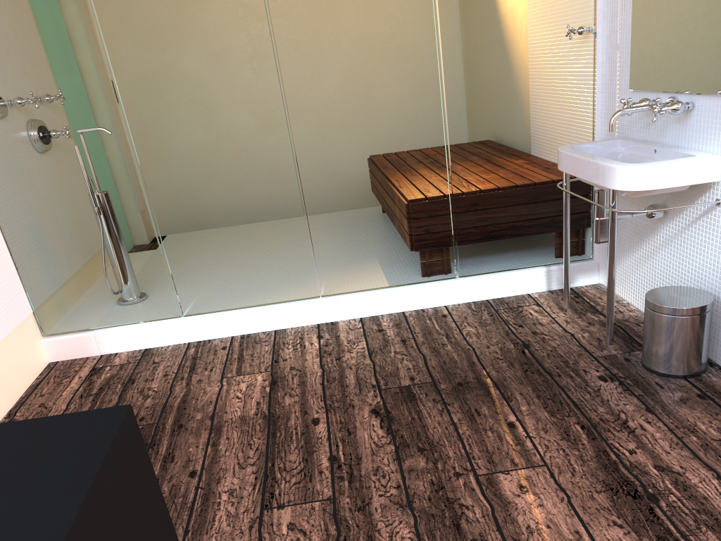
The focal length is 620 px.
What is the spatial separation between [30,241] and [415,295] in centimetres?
180

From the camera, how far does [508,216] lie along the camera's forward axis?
9.80 feet

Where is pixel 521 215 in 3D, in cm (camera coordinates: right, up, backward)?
(77, 38, -299)

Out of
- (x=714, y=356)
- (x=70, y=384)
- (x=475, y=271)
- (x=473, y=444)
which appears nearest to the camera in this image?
(x=473, y=444)

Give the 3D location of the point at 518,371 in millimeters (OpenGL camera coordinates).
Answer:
(610, -293, -2407)

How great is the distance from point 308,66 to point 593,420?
181 centimetres

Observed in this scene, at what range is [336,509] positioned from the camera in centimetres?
180

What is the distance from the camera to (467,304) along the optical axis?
309 centimetres

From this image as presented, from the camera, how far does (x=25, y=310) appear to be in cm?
288

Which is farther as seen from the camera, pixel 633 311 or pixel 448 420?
pixel 633 311

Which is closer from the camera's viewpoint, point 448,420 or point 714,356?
point 448,420

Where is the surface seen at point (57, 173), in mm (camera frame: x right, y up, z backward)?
(-1317, 529, -2712)

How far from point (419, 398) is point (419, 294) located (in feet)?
2.82

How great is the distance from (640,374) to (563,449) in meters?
0.56

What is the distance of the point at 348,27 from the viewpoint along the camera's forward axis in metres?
2.62

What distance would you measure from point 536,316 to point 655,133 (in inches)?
35.9

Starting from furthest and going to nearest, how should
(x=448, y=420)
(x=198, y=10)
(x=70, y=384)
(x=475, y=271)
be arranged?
(x=475, y=271) > (x=70, y=384) > (x=198, y=10) > (x=448, y=420)

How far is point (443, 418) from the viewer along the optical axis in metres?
2.17

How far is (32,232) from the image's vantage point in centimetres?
280

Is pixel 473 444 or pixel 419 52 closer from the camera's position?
pixel 473 444

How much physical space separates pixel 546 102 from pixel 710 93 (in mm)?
848

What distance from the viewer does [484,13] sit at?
105 inches

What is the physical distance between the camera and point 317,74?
8.77 ft
